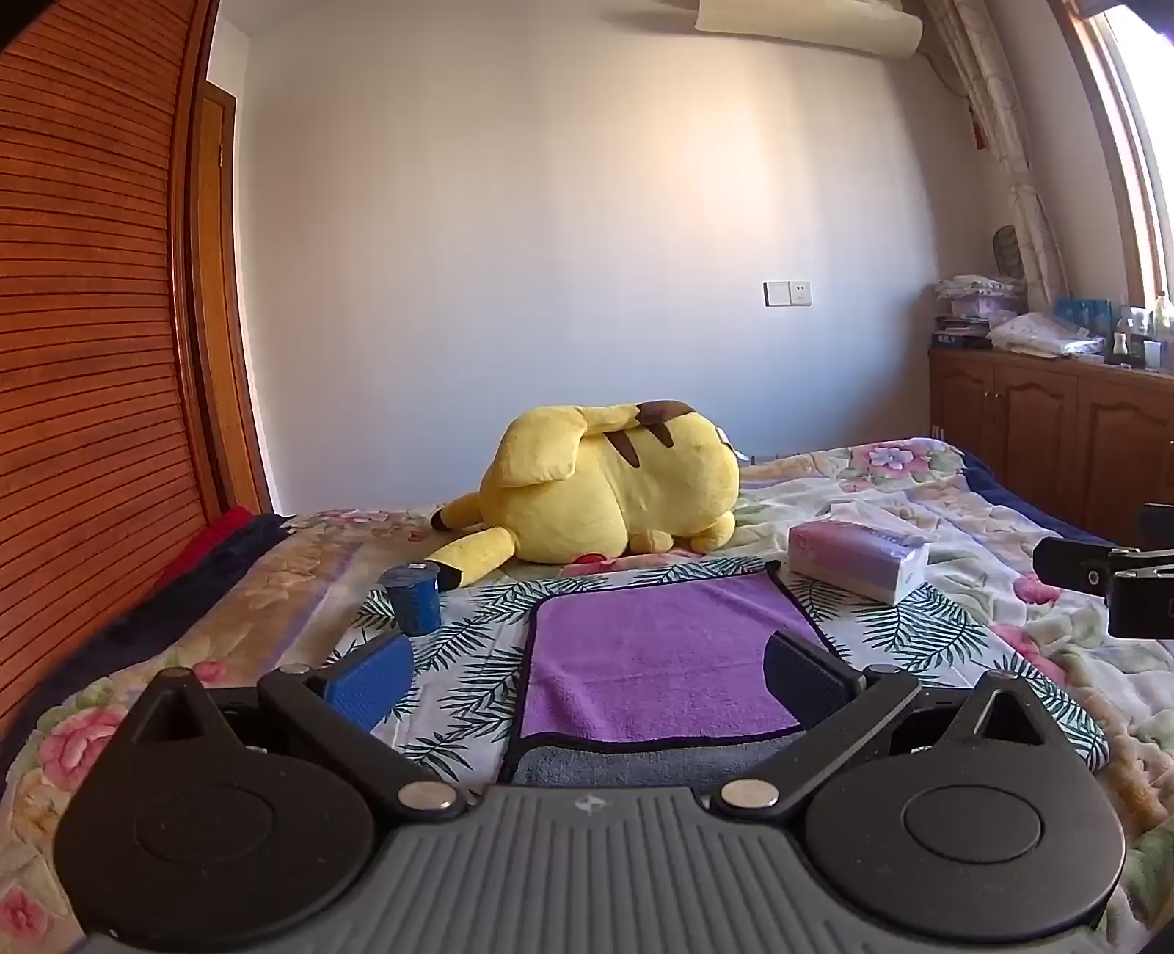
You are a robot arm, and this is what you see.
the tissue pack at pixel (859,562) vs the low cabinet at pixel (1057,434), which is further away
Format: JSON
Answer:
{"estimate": "low cabinet"}
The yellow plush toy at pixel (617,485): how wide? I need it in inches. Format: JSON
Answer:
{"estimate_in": 8.4}
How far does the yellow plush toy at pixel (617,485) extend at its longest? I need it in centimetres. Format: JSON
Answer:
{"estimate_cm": 38.7}
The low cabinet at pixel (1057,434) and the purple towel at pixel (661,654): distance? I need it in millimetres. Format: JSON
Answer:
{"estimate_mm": 1446}
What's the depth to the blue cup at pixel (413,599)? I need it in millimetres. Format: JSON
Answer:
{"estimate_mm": 564}
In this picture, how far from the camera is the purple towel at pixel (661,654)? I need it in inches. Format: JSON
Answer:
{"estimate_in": 19.5}
